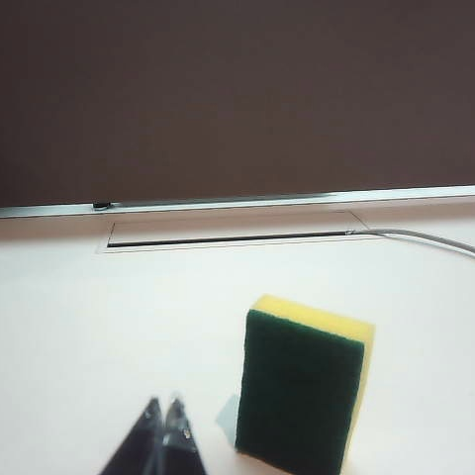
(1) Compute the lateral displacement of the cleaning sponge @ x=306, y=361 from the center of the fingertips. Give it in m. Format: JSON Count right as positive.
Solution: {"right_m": 0.065}
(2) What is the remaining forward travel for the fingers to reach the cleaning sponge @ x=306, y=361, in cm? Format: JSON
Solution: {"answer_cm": 13.3}
